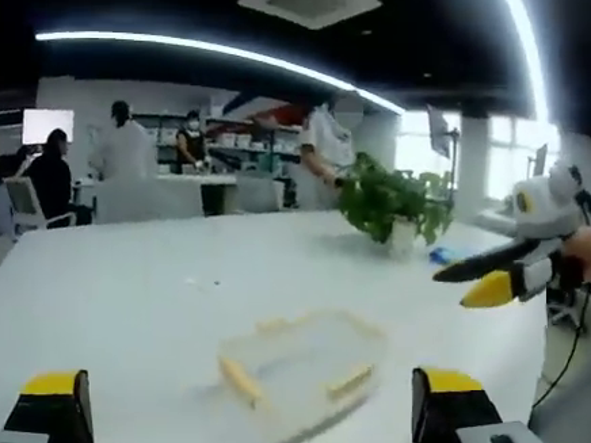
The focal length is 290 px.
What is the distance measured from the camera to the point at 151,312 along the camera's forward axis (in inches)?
15.90

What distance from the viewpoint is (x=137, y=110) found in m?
4.250

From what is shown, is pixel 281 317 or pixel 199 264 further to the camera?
pixel 199 264

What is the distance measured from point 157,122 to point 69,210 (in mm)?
3317

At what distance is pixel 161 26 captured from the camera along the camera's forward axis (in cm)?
277.8

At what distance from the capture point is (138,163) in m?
2.091

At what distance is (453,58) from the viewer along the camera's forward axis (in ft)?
10.583

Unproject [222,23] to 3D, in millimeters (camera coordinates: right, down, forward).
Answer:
(-814, -2572, 2985)

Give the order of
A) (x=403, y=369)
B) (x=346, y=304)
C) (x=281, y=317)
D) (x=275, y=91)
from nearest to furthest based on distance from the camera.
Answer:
(x=403, y=369) < (x=281, y=317) < (x=346, y=304) < (x=275, y=91)

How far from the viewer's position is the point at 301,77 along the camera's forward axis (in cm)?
527.6

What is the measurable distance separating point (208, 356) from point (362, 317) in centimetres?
27.9

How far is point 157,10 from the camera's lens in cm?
240.5

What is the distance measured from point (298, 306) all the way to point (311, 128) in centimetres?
142.0

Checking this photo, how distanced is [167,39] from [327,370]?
417.0 cm

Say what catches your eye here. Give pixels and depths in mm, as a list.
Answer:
- white tabletop (134, 320): 373 mm

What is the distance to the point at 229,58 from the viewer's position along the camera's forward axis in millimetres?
4392

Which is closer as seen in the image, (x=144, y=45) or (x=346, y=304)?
(x=346, y=304)

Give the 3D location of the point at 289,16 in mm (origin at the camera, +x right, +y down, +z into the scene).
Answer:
(26, -2014, 2317)
